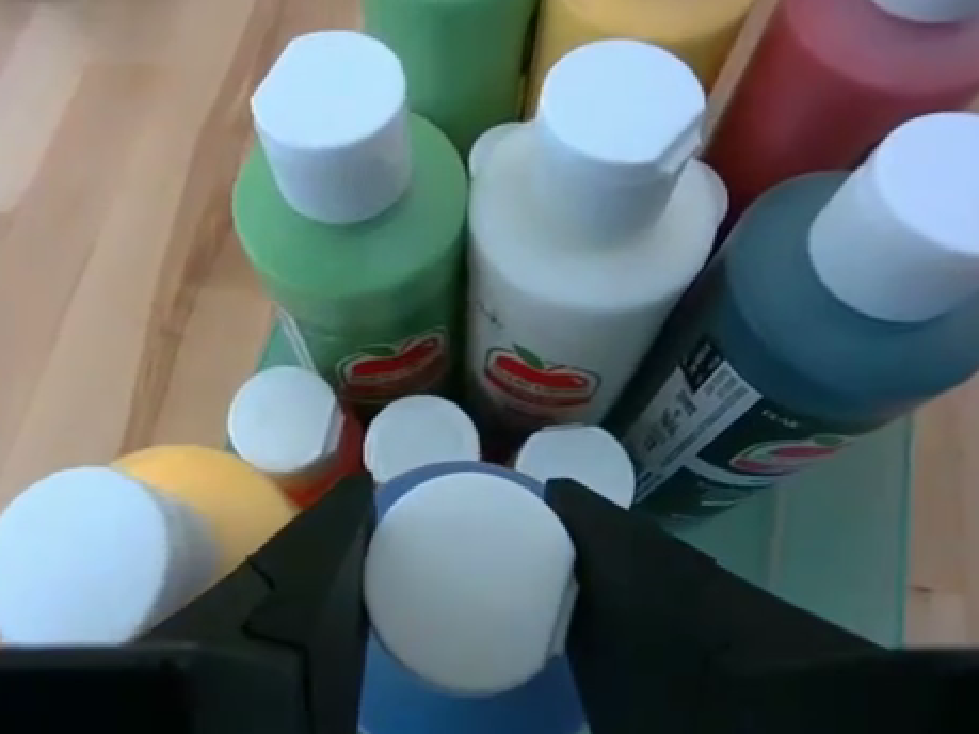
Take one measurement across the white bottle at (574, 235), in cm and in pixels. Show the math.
Actual size ≈ 4.7 cm
Endpoints: (469, 232), (712, 239)
Size in pixels = √((712 − 469)² + (239 − 232)²) = 243 px
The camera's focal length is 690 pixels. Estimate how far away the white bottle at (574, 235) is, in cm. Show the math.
Depth = focal length × actual size ÷ size in pixels = 690 × 4.7 ÷ 243 = 13.3 cm
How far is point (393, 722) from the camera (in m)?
0.10
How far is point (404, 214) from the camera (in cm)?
13.4
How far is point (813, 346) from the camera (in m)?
0.12
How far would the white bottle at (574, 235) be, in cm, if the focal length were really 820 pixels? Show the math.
Depth = focal length × actual size ÷ size in pixels = 820 × 4.7 ÷ 243 = 15.9 cm
